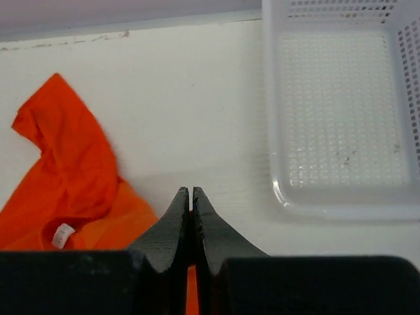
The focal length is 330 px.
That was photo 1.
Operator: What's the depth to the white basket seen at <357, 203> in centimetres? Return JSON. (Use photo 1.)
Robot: {"answer_cm": 42.9}
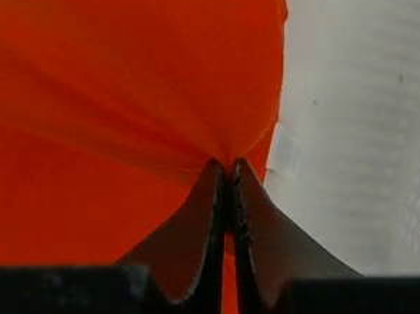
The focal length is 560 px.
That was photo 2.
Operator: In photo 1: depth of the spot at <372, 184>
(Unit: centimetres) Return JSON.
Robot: {"answer_cm": 52.0}
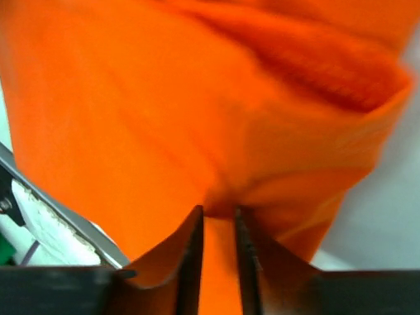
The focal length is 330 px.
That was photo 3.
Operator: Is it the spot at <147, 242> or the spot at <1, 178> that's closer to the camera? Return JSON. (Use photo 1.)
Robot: {"answer": "spot at <147, 242>"}
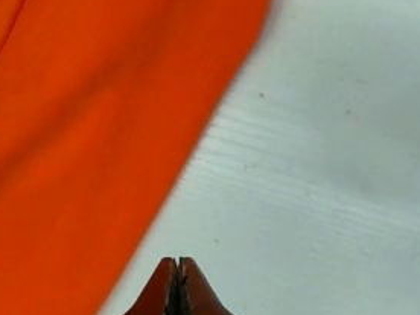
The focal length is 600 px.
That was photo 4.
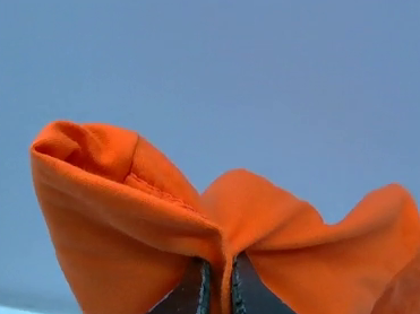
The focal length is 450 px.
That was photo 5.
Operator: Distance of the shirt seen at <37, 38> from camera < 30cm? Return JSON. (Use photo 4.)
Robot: {"answer": true}
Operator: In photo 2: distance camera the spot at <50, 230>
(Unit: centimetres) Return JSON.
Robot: {"answer_cm": 29.7}
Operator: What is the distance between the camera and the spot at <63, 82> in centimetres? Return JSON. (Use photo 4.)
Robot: {"answer_cm": 25.6}
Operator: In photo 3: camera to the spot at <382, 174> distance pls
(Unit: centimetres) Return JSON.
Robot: {"answer_cm": 10.8}
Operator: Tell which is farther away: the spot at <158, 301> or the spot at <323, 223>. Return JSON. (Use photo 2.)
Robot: {"answer": "spot at <323, 223>"}
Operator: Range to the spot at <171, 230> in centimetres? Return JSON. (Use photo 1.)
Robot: {"answer_cm": 9.5}
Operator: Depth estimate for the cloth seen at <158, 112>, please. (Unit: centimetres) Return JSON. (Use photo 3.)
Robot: {"answer_cm": 14.1}
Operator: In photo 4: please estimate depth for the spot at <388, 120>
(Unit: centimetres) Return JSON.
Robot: {"answer_cm": 22.1}
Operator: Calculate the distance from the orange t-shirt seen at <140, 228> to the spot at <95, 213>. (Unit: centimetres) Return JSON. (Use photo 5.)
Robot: {"answer_cm": 1.4}
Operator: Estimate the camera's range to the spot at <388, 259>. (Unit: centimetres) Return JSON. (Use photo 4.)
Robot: {"answer_cm": 23.3}
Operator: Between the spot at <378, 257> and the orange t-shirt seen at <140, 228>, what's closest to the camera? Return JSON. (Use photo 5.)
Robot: {"answer": "orange t-shirt seen at <140, 228>"}
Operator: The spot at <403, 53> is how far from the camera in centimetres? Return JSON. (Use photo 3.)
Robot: {"answer_cm": 9.0}
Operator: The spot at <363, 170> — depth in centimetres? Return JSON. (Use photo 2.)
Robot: {"answer_cm": 33.2}
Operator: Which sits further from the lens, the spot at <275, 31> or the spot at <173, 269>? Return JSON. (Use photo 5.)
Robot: {"answer": "spot at <275, 31>"}
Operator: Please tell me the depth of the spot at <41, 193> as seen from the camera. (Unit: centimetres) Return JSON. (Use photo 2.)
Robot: {"answer_cm": 29.4}
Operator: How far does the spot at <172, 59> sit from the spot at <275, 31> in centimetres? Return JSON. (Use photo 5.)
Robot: {"answer_cm": 12.2}
